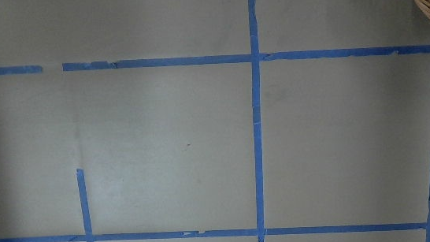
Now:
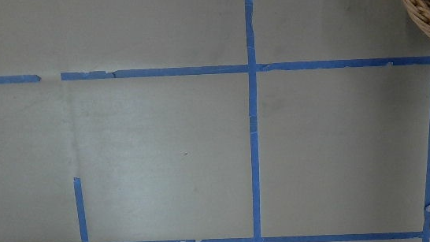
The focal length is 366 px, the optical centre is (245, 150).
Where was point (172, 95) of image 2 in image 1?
[174, 86]
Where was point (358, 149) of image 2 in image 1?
[363, 139]
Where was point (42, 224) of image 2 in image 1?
[45, 215]
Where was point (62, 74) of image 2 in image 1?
[64, 65]
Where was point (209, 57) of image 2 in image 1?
[211, 46]
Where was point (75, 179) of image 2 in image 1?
[78, 170]
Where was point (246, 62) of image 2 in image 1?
[249, 52]
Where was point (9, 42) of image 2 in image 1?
[10, 32]
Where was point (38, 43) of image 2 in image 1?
[39, 34]
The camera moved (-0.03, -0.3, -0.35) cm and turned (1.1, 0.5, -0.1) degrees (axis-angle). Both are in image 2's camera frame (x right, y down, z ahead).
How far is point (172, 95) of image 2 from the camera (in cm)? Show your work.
Match in image 1: (174, 86)
Lens distortion: small
Corrected for the turn = (174, 86) rotated by (-1.1, -0.5, 0.1) degrees = (171, 93)
Disparity in y = 93 − 95 = -2 px, too small to triangulate
Depth by eye ≈ 47.7 cm
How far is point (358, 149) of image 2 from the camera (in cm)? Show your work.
Match in image 1: (363, 139)
Lens distortion: small
Corrected for the turn = (363, 139) rotated by (-1.1, -0.5, 0.1) degrees = (359, 146)
Disparity in y = 146 − 149 = -3 px, too small to triangulate
Depth by eye ≈ 48.9 cm
